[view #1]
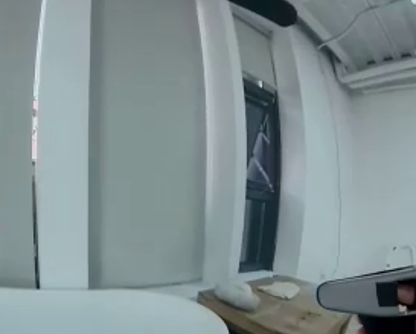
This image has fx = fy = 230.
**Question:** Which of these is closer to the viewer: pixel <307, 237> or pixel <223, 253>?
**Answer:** Pixel <223, 253>.

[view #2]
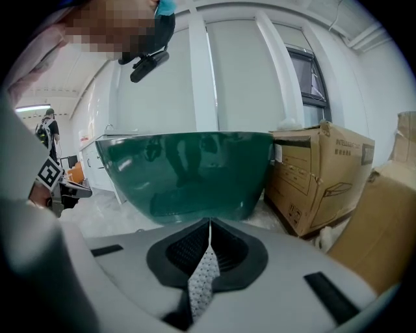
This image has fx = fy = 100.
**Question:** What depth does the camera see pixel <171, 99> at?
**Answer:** 1.06 meters.

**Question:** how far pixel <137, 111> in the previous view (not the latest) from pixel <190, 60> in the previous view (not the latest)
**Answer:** 0.59 meters.

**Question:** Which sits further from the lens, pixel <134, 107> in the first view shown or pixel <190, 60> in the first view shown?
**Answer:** Pixel <190, 60> in the first view shown.

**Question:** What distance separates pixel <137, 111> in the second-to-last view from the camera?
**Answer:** 1.27 meters.

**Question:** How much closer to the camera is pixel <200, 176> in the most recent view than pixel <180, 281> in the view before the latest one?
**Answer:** 0.90 meters.

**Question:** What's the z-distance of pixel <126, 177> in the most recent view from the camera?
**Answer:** 0.42 meters.

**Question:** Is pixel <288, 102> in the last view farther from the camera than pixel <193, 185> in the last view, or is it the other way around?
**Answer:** Pixel <288, 102> in the last view.

